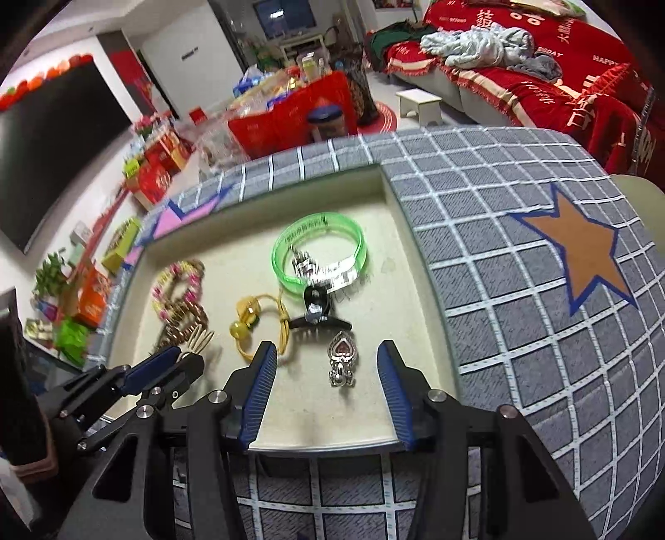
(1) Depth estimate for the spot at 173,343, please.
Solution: Roughly 19 cm.
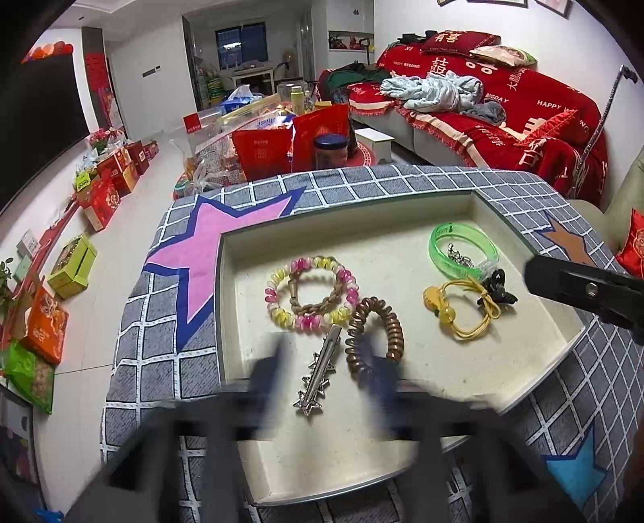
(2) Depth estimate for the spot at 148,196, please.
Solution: Roughly 157 cm.
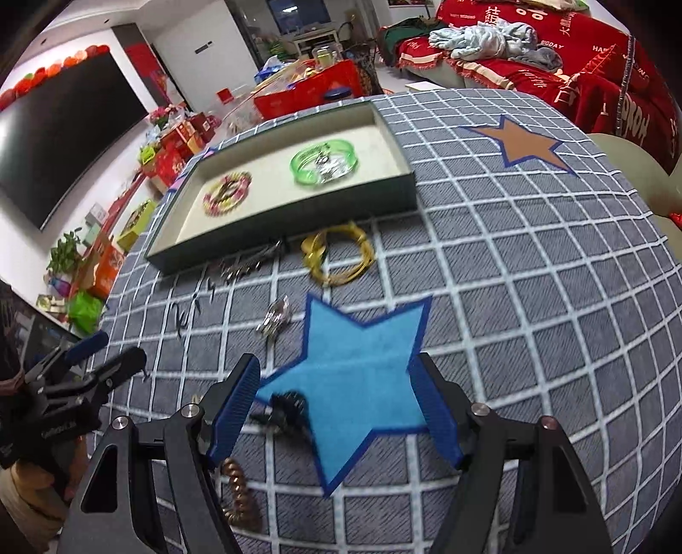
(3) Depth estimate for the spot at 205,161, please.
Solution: Roughly 35 cm.
